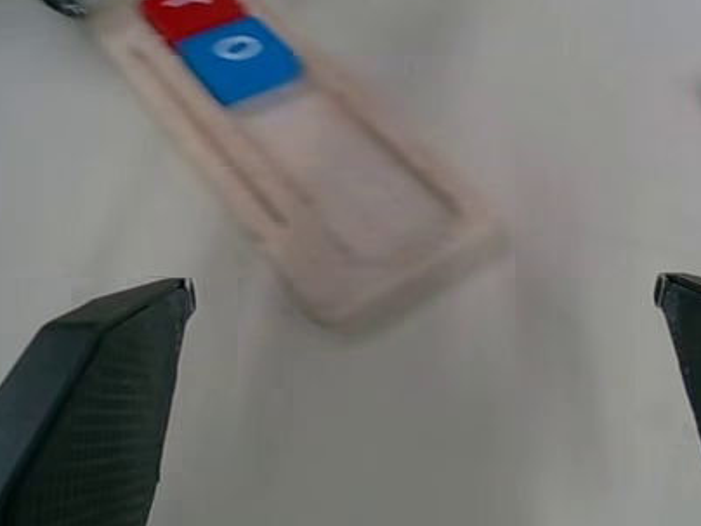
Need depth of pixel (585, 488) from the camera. ~15.6 cm.
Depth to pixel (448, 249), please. ~19.6 cm.
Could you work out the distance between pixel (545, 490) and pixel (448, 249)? ~7.1 cm.
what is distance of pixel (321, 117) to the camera ~23.2 cm.
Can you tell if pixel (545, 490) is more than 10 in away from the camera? No.
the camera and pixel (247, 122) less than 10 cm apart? No.
